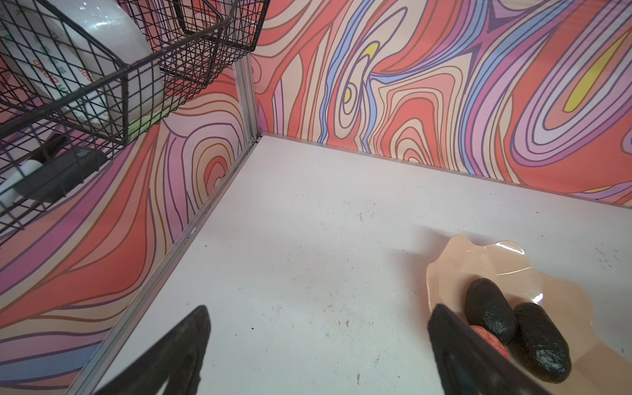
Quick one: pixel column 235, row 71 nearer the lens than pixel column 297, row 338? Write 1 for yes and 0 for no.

0

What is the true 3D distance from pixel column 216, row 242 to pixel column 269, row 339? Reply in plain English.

My estimate is 19.0 centimeters.

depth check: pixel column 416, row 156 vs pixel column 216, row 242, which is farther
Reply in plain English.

Pixel column 416, row 156, I'd say.

